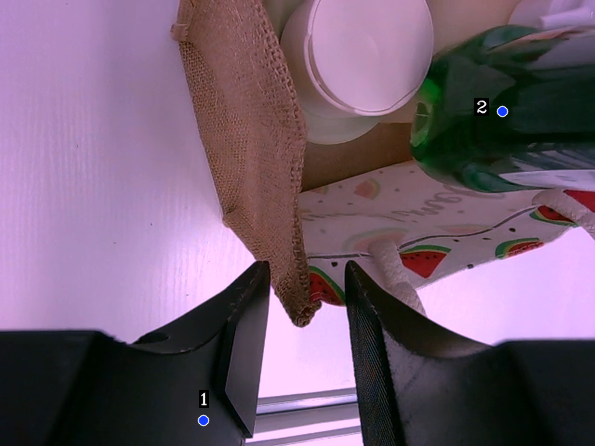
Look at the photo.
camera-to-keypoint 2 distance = 11 cm
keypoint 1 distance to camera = 7 cm
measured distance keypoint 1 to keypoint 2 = 12 cm
